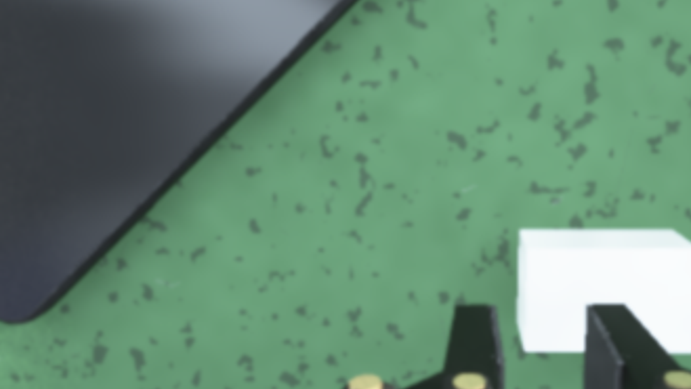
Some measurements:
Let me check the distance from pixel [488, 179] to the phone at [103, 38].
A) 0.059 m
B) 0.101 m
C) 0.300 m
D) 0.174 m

B)

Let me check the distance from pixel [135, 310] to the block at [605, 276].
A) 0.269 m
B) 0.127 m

B)

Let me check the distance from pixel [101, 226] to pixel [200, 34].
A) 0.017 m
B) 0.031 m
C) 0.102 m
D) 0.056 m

D)

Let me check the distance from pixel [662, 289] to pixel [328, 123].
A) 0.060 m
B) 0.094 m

B)

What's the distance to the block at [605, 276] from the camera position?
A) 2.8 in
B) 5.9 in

B)

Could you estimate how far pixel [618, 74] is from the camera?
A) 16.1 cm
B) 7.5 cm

A)

